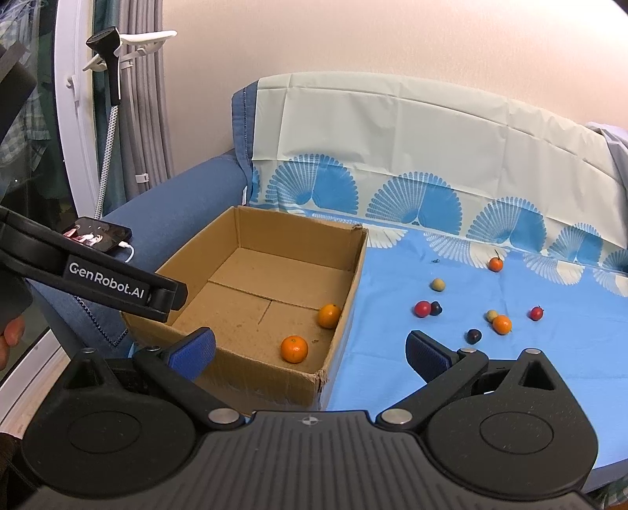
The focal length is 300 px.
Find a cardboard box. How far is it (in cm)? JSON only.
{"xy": [258, 273], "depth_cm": 57.1}
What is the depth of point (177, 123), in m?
1.01
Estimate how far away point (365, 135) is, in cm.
72.0
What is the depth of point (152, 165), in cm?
98.4
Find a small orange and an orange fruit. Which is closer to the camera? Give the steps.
Small orange: pixel (293, 346), depth ≈ 39.2 cm
Orange fruit: pixel (330, 312), depth ≈ 45.2 cm
Depths: 39.2 < 45.2
Closer: small orange
